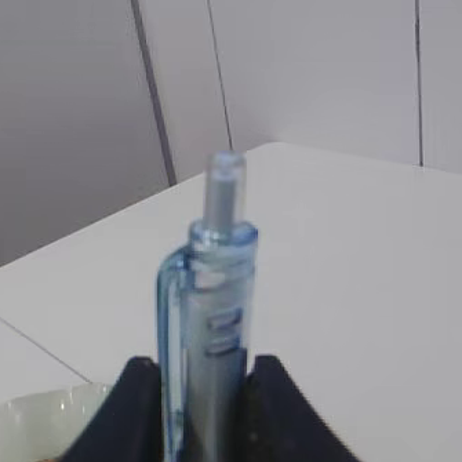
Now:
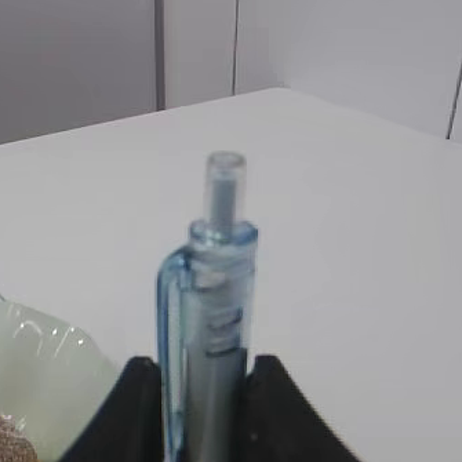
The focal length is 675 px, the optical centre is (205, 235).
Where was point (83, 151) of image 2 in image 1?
[116, 237]
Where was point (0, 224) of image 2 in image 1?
[66, 315]
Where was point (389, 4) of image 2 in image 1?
[347, 63]
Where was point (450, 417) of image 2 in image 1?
[437, 407]
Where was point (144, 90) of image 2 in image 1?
[153, 162]
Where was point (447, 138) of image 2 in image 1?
[419, 165]
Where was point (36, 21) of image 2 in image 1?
[51, 125]
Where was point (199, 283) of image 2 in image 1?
moved
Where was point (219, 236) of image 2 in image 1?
moved
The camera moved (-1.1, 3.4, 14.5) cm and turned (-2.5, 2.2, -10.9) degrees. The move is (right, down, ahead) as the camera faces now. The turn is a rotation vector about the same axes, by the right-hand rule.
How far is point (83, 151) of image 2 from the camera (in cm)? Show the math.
In image 1: (116, 237)
Lens distortion: small
Corrected for the turn = (116, 237) rotated by (2.5, -2.2, 10.9) degrees = (94, 188)
Parallax in y = 188 - 151 = 37 px
Pixels from centre = 188 - 235 = -47 px
Depth = (focal length × move down - pixels from centre × move ahead) / parallax = (675 × 3.4 - (-47) × 14.5) / 37 = (2295 - (-681.5)) / 37 = 2976.5 / 37 = 80.4 cm
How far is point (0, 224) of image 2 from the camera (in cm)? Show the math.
In image 1: (66, 315)
Lens distortion: small
Corrected for the turn = (66, 315) rotated by (2.5, -2.2, 10.9) degrees = (29, 256)
Parallax in y = 256 - 224 = 32 px
Pixels from centre = 256 - 235 = 21 px
Depth = (focal length × move down - pixels from centre × move ahead) / parallax = (675 × 3.4 - 21 × 14.5) / 32 = (2295 - 304.5) / 32 = 1990.5 / 32 = 62.2 cm
